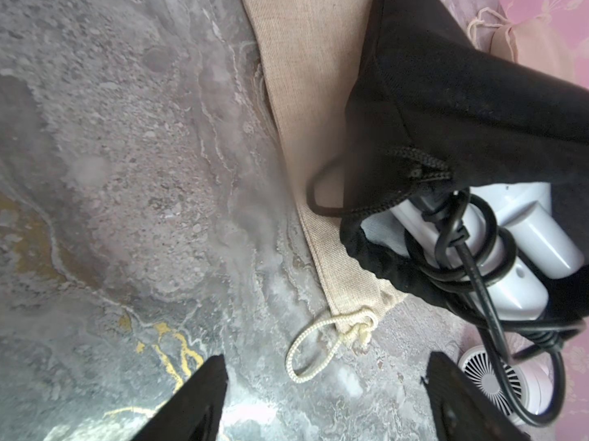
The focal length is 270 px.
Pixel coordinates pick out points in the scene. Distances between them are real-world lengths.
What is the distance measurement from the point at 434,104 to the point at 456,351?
0.27 metres

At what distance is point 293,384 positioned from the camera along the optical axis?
176 millimetres

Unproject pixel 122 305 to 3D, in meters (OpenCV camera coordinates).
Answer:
(-0.073, 0.034, 0.130)

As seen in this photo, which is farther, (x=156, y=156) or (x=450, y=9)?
(x=450, y=9)

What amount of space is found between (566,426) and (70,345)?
35.43 inches

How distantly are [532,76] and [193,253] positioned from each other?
0.18 metres

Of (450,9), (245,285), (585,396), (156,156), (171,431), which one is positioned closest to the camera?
(171,431)

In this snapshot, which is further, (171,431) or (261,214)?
(261,214)

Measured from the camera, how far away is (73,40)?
12.0 cm

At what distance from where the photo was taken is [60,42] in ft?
0.39

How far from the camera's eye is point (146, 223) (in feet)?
0.44

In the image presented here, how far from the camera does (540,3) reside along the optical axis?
0.37 metres

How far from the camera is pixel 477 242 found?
0.12m

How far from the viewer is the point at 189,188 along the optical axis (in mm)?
143

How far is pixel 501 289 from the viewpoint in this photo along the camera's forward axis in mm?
125

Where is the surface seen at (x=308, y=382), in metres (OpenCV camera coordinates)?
(0.010, 0.098, 0.182)

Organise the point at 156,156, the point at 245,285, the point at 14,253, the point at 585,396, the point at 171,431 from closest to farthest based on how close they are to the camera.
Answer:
the point at 171,431, the point at 14,253, the point at 156,156, the point at 245,285, the point at 585,396

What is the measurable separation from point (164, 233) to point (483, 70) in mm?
174

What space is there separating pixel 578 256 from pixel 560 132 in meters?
0.06

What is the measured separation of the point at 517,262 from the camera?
0.13 metres

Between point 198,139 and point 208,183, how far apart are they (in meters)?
0.02

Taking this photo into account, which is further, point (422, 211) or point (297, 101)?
point (297, 101)

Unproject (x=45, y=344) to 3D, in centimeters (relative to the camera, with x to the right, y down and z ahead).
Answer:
(-9.3, 4.4, 11.8)
